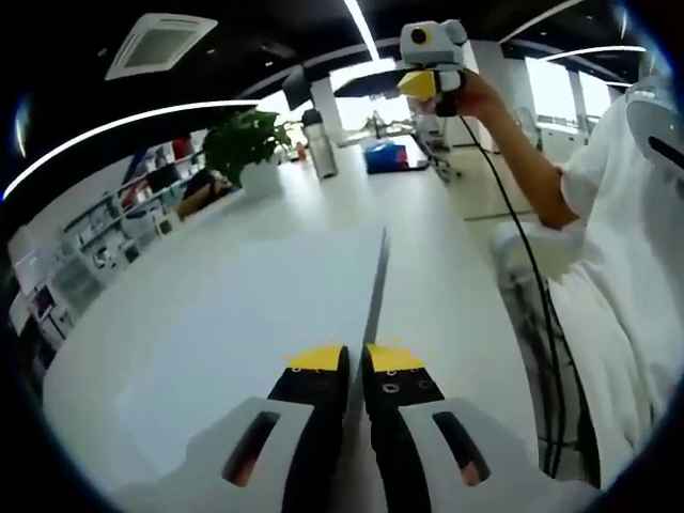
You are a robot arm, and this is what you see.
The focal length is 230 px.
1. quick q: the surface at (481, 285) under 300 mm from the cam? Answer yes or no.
Yes
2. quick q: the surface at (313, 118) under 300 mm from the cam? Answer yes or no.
No
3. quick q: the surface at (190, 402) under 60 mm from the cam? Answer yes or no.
No
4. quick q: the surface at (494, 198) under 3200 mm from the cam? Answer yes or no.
Yes
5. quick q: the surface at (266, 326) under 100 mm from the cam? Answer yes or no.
No
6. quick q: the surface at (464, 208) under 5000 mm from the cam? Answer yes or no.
Yes
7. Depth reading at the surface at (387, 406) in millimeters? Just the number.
65
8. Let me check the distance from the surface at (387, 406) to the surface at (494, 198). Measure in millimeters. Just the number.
2762
